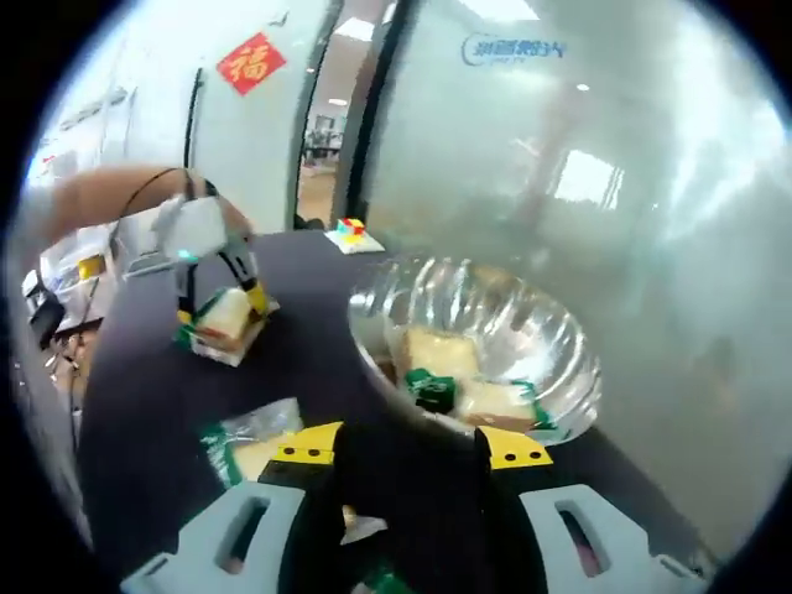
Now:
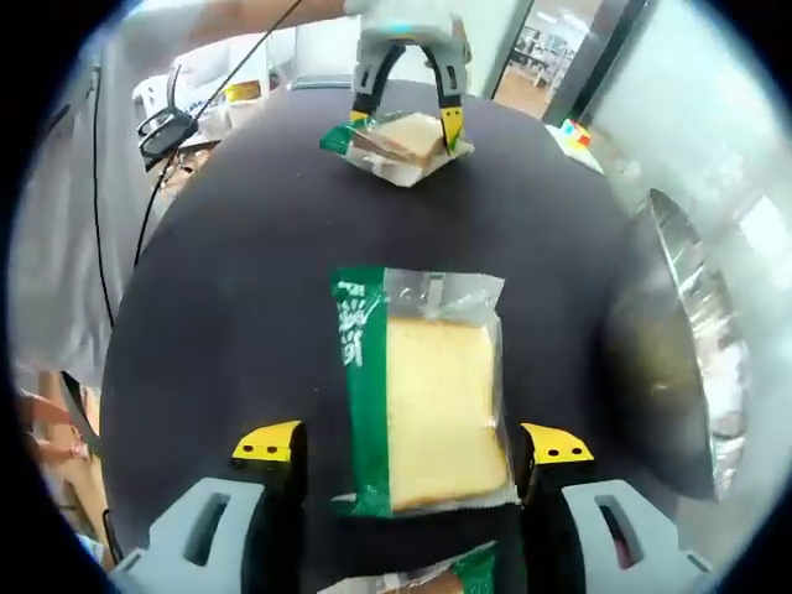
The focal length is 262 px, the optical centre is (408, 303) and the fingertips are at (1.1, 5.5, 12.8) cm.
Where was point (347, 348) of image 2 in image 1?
[219, 473]
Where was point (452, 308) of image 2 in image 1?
[271, 427]
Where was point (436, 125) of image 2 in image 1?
[244, 301]
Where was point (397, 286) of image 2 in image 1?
[234, 428]
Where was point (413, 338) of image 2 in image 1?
[252, 453]
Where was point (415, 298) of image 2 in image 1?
[246, 431]
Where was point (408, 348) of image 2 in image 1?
[248, 460]
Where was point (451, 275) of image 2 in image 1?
[262, 408]
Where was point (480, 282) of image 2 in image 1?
[282, 405]
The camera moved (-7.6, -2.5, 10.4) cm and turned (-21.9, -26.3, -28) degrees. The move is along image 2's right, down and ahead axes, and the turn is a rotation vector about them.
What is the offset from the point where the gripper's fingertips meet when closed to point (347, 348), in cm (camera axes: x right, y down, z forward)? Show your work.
Match in image 1: (219, 473)
Lens distortion: too large to triangulate
Depth ≈ 13.7 cm
Right of the camera = (x - centre x) × depth / focal length = (347 - 408) × 13.7 / 262 = -3.2 cm
Down from the camera = (y - centre y) × depth / focal length = (348 - 303) × 13.7 / 262 = 2.4 cm
From the fingertips = (right, down, depth) - fingertips = (-3.2, 2.4, 13.7) - (1.1, 5.5, 12.8) = (-4.3, -3.1, 0.9) cm
Would the fingertips close on that exact spot? no
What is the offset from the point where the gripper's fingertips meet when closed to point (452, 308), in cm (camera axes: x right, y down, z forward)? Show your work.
Match in image 1: (271, 427)
Lens distortion: too large to triangulate
Depth ≈ 16.3 cm
Right of the camera = (x - centre x) × depth / focal length = (452 - 408) × 16.3 / 262 = 2.7 cm
Down from the camera = (y - centre y) × depth / focal length = (308 - 303) × 16.3 / 262 = 0.3 cm
From the fingertips = (right, down, depth) - fingertips = (2.7, 0.3, 16.3) - (1.1, 5.5, 12.8) = (1.6, -5.2, 3.5) cm
Would the fingertips close on that exact spot? no
